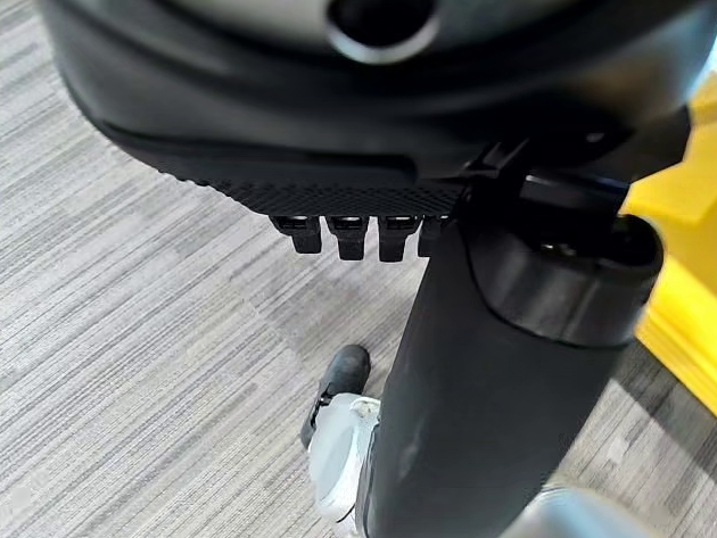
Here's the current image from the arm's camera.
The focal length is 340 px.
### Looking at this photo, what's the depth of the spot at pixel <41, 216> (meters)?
about 0.620m

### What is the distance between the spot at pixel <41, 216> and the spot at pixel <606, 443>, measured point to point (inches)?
about 41.1in

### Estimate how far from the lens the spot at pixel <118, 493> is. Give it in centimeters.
about 52.2cm

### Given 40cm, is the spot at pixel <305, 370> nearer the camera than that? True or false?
false

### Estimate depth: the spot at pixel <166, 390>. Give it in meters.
about 0.559m

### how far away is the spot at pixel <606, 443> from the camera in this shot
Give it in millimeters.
about 559mm

